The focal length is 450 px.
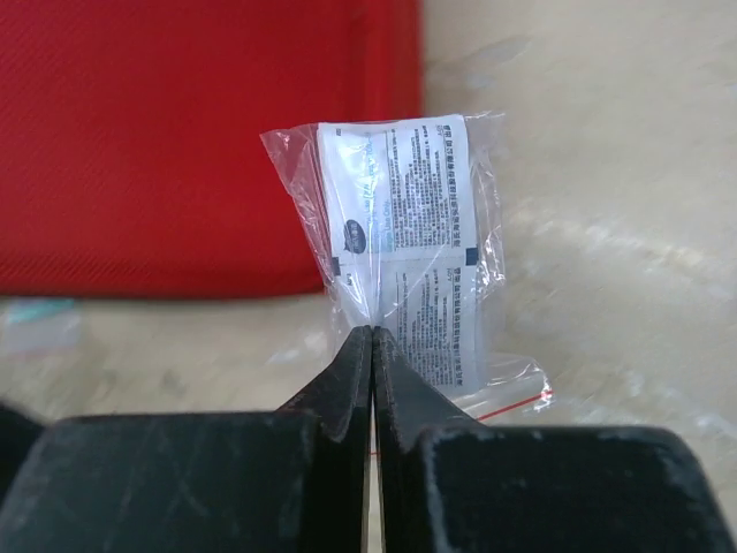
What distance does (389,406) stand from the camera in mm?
84

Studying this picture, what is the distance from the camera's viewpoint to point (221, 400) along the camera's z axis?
308mm

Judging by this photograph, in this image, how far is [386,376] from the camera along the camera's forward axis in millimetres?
100

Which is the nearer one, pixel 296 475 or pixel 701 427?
pixel 296 475

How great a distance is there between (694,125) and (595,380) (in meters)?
0.14

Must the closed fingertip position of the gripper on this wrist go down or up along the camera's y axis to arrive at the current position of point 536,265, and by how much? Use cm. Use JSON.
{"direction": "up", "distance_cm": 2.8}

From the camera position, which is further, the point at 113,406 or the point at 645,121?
the point at 113,406

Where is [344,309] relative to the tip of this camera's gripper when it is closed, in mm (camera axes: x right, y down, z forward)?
(-10, -9, 3)

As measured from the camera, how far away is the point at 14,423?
0.36 metres

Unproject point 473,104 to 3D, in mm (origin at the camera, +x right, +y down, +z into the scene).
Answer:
(55, -103, 258)

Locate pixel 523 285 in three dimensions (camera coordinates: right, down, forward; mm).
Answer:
(80, 1, 250)

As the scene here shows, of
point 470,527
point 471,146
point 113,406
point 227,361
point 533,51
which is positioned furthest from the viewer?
point 113,406

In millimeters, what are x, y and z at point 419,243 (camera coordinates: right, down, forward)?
(14, -13, 150)

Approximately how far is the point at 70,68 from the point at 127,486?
21.9 centimetres

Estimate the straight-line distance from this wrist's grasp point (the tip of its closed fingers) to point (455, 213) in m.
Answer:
0.05

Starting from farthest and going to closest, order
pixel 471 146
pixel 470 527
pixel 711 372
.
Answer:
pixel 711 372 → pixel 471 146 → pixel 470 527

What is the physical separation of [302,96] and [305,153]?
0.329 ft

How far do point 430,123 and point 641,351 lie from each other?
0.17m

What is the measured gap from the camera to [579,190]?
0.791 ft

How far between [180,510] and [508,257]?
24.1cm

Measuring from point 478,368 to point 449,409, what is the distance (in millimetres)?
79

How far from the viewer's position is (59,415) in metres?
0.35

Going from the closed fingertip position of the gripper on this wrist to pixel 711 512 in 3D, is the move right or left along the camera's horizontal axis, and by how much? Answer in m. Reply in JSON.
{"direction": "right", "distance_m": 0.024}

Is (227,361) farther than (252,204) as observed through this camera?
Yes

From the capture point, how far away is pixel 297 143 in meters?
0.16

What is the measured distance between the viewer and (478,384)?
6.27 inches

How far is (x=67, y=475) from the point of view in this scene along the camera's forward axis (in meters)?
0.03
